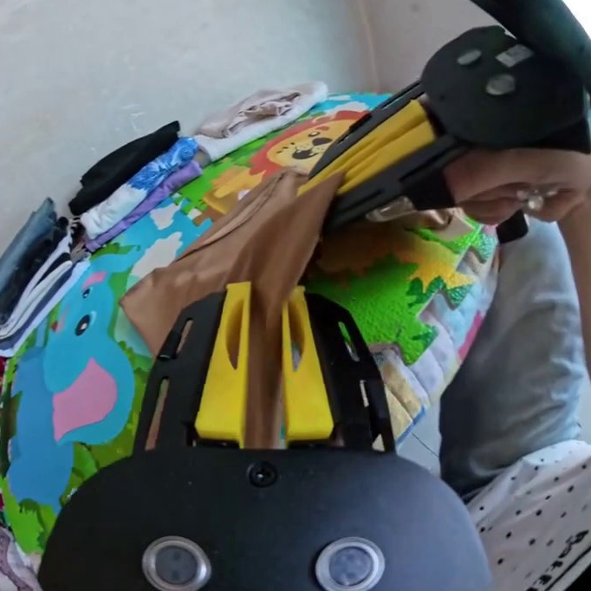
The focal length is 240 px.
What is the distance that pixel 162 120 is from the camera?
723mm

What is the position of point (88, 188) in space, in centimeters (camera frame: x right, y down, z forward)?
(-58.0, -30.0, 49.0)

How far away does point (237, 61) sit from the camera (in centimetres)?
75.5

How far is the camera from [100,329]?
0.350 meters

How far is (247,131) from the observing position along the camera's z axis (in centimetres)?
63.7

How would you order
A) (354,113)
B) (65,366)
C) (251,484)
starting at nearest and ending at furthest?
(251,484) → (65,366) → (354,113)

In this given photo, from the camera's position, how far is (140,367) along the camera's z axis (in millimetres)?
284

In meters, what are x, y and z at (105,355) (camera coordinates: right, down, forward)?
(-0.302, 0.103, 0.312)

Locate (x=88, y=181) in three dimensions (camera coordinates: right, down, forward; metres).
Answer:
(-0.650, -0.358, 0.543)

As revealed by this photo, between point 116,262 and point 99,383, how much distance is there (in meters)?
0.310

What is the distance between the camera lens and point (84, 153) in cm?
59.1

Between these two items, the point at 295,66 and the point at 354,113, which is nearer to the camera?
the point at 354,113

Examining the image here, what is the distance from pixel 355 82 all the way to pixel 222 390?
1.870m

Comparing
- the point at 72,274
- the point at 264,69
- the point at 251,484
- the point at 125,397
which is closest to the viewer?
the point at 251,484

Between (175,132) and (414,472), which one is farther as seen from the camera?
(175,132)

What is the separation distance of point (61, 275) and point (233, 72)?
3.464 feet

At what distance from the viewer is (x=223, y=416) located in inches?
2.51

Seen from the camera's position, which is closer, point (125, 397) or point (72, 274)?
point (125, 397)

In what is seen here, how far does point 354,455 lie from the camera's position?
0.053 metres

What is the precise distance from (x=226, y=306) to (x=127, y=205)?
622 millimetres

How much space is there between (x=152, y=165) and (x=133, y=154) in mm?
107

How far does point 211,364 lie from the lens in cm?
7.7

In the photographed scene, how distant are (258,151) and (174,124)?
286mm
